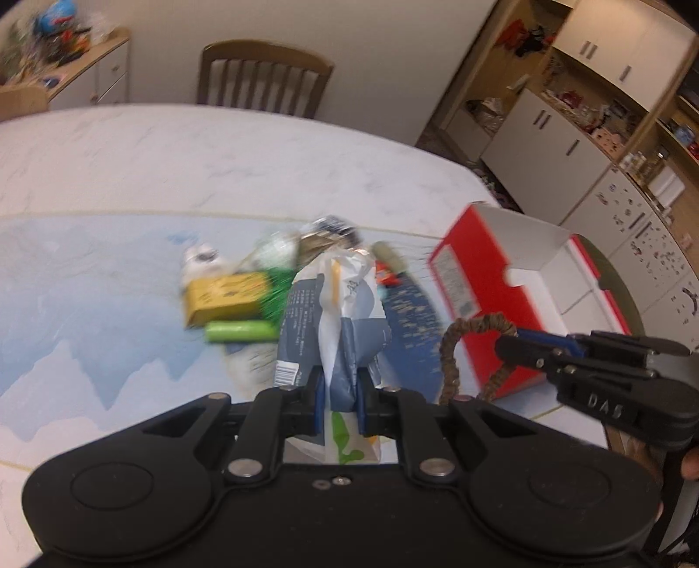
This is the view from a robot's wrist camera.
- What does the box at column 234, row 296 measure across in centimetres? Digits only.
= 3.7
